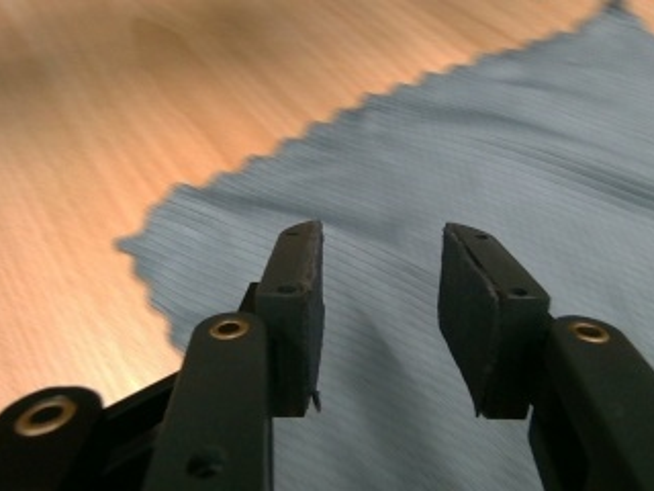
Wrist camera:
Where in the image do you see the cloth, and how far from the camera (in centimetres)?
(546, 154), 16 cm
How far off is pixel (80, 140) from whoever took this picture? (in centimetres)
17
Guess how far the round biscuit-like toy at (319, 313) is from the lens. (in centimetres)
No round biscuit-like toy visible
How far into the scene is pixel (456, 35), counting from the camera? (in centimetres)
20
